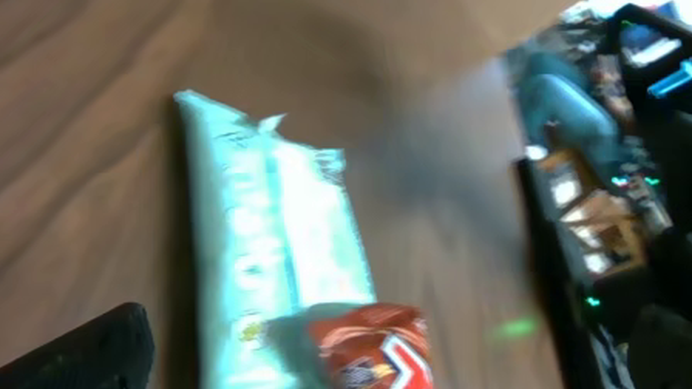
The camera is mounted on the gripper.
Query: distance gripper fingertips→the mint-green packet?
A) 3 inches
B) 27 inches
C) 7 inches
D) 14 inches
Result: A) 3 inches
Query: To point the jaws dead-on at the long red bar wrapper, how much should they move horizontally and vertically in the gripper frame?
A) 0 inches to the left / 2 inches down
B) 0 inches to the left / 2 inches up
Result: A) 0 inches to the left / 2 inches down
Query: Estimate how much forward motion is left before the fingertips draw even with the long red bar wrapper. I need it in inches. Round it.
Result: 2 inches
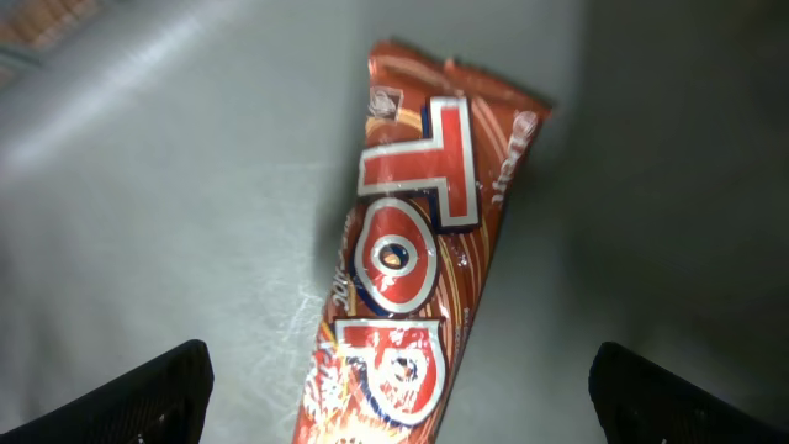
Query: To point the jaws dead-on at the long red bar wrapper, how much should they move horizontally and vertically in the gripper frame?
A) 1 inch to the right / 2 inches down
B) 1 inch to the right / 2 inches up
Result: B) 1 inch to the right / 2 inches up
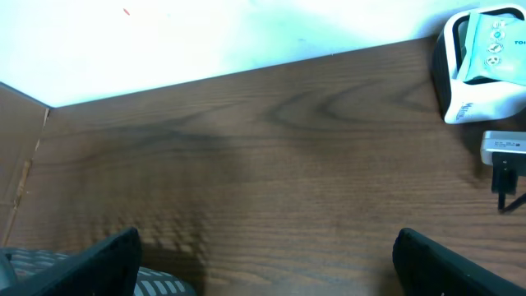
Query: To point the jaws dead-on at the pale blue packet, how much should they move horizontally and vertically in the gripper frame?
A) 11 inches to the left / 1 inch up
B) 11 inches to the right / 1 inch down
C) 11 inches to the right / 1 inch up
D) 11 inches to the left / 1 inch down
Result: C) 11 inches to the right / 1 inch up
